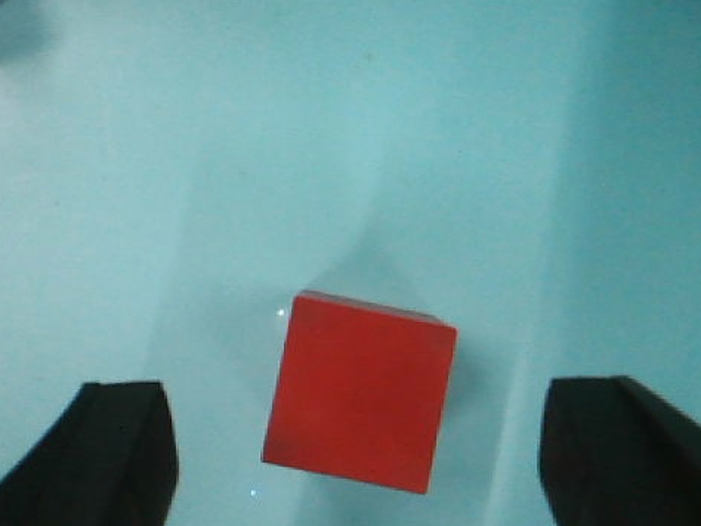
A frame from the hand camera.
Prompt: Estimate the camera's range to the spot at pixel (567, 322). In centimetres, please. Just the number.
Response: 19.5

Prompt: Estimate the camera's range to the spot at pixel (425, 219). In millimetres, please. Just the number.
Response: 195

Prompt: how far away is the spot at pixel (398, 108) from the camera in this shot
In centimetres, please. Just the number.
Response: 19.5

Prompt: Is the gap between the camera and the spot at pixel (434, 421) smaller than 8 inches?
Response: Yes.

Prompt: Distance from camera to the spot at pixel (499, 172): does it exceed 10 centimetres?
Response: Yes.

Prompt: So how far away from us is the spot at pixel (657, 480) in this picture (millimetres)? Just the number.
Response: 90

